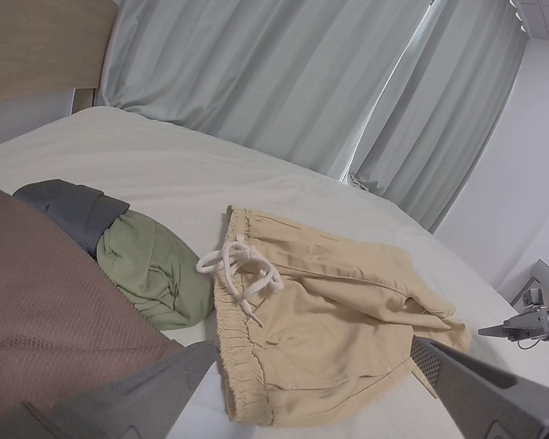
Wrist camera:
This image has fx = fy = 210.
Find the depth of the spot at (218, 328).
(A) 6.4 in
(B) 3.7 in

A

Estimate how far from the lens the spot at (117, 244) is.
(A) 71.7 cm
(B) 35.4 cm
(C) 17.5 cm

C

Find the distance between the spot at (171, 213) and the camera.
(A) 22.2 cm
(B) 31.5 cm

B

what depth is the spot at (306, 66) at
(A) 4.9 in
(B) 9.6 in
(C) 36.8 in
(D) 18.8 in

C

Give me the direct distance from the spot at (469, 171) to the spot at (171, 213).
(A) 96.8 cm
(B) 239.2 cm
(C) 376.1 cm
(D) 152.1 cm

B

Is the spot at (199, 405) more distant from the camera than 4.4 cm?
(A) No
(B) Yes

B

